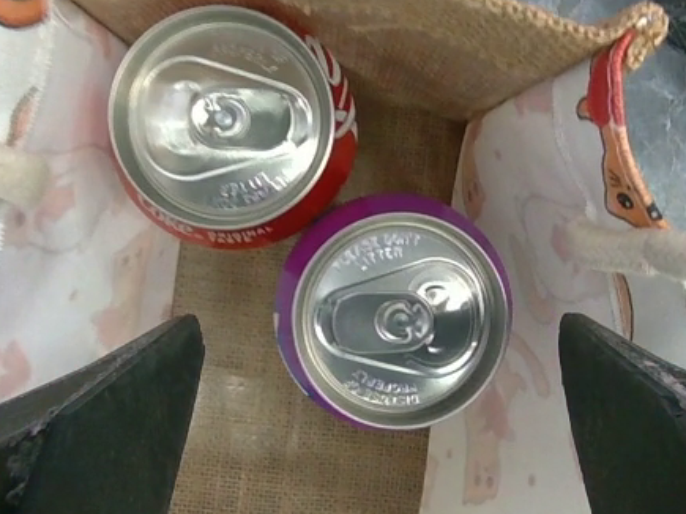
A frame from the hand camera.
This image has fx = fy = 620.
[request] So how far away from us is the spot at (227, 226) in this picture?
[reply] The spot at (227, 226) sits about 15.4 centimetres away.
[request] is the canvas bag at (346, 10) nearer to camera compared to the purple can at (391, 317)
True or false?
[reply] true
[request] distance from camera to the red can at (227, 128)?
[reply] 15.0 centimetres from the camera.
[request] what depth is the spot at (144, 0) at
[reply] It's roughly 13.9 centimetres from the lens.
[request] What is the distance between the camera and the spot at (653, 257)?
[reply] 11.7 centimetres from the camera.
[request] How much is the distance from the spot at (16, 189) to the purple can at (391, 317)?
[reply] Somewhere around 8.9 centimetres.
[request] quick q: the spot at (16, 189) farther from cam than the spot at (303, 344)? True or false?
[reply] false
